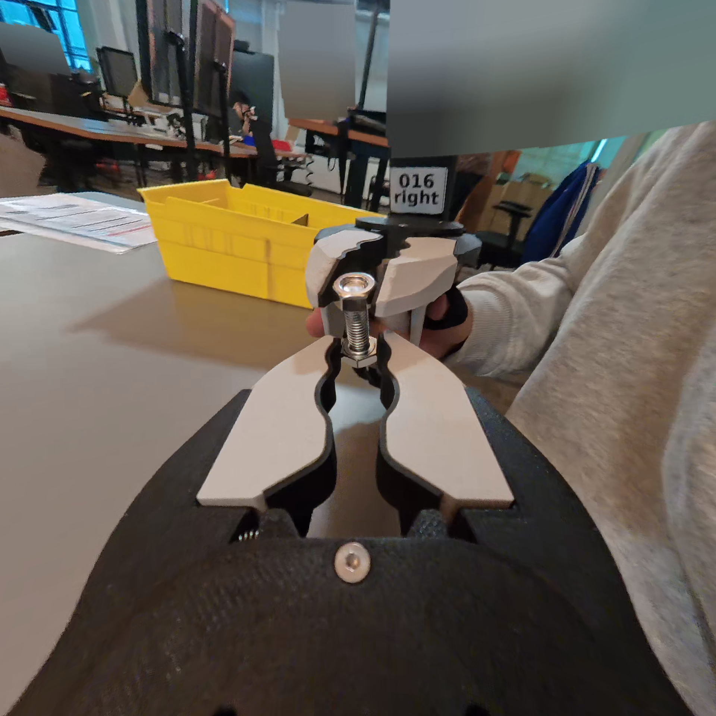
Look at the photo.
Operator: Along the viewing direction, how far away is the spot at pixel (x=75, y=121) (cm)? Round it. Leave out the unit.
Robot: 193
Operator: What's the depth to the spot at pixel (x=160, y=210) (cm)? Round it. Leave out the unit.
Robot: 33
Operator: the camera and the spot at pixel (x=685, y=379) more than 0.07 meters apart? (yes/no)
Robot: Yes.
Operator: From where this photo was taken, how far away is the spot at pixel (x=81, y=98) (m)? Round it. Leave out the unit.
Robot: 2.81
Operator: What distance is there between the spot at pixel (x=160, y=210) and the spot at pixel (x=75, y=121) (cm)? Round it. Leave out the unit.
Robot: 263
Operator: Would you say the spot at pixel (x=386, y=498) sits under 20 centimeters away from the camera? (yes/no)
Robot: Yes.
